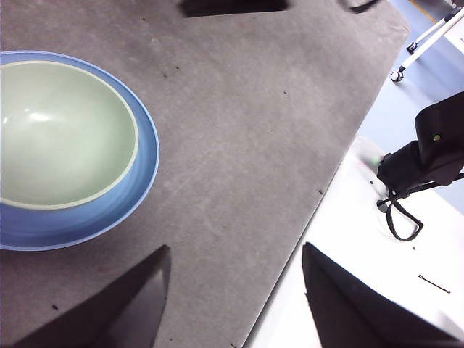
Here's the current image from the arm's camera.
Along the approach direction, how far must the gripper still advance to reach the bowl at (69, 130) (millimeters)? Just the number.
206
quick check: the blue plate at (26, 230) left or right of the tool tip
left
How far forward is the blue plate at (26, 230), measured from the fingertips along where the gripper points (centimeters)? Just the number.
11
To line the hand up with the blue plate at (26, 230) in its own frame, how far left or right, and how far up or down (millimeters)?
left 156, then down 52
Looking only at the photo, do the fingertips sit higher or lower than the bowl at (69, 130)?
lower
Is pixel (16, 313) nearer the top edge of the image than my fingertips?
no
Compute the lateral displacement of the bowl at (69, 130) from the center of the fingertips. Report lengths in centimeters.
left 16
